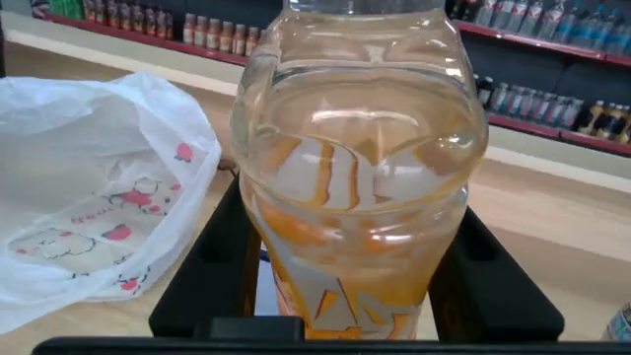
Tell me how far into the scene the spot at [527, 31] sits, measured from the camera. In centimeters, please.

~165.3 cm

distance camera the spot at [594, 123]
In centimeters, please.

~162.2 cm

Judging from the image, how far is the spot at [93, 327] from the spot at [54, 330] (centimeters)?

~3.0 cm

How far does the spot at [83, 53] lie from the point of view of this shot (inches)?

~21.1 in

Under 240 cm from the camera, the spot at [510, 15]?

yes

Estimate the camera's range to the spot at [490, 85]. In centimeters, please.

~172.1 cm

